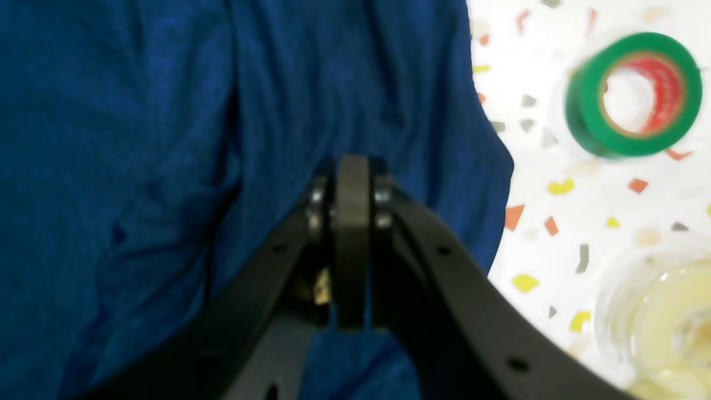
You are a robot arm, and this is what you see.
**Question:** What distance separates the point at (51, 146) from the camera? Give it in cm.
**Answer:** Approximately 19.2 centimetres.

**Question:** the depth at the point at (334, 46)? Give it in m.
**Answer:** Approximately 0.187 metres.

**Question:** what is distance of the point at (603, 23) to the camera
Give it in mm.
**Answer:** Approximately 188 millimetres.

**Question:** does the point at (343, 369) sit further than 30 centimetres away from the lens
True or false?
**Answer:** False.

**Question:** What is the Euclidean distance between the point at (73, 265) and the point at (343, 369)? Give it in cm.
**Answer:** Approximately 14.1 centimetres.

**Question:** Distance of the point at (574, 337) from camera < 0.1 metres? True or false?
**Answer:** False.

